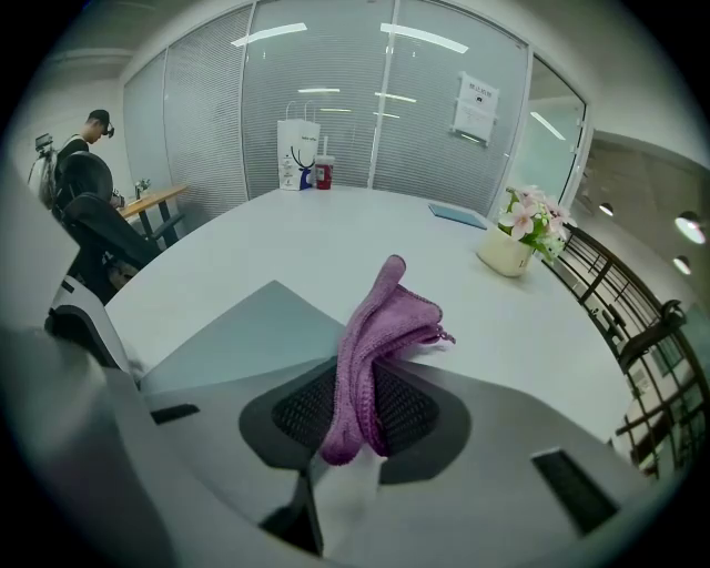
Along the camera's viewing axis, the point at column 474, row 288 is 23.8 centimetres out.
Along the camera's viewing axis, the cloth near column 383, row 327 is 10.2 centimetres out.
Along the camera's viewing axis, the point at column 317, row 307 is 17.5 centimetres out.
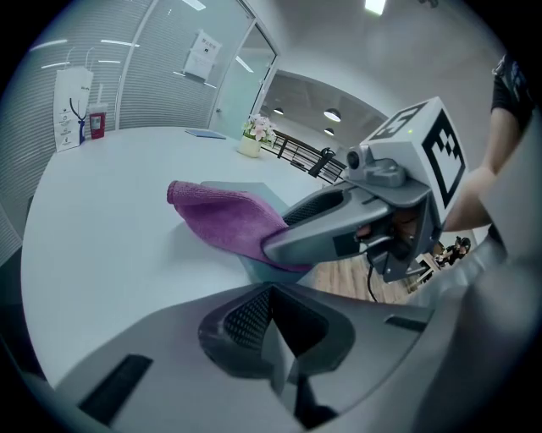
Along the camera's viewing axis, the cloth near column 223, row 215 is 12.1 centimetres out.
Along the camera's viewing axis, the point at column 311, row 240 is 10.3 centimetres out.
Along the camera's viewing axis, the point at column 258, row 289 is 7.5 centimetres out.
